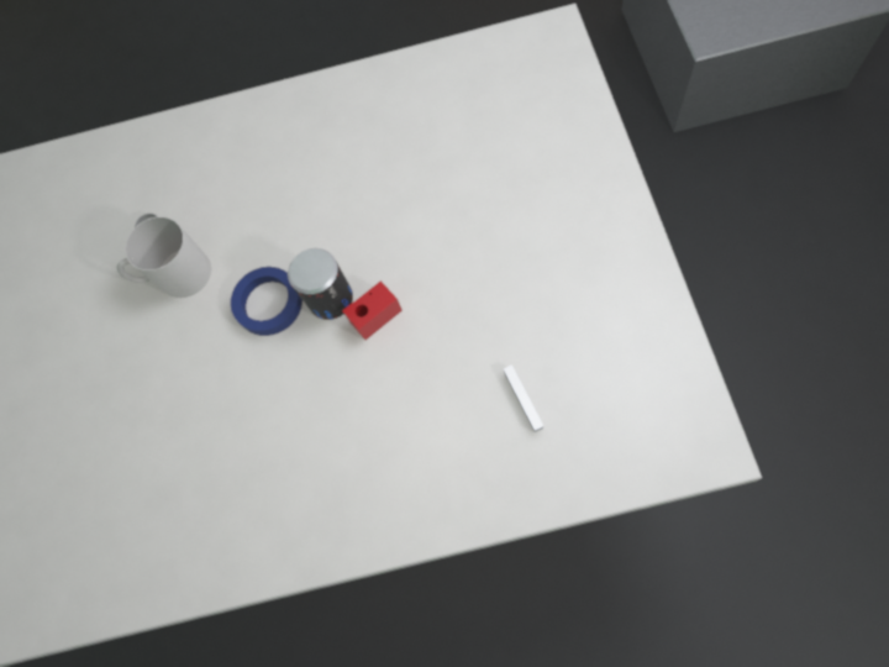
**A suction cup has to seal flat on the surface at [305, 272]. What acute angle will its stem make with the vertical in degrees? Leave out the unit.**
0

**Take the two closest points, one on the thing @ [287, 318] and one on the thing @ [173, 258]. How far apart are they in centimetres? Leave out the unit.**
6.1

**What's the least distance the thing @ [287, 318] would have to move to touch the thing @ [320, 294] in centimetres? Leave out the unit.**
0.9

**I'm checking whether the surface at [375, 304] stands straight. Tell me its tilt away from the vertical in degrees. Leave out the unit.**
89

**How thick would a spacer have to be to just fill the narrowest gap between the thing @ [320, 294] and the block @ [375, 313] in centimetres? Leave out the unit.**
1.5

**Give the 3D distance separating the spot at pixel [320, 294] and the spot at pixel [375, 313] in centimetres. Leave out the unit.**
8.8

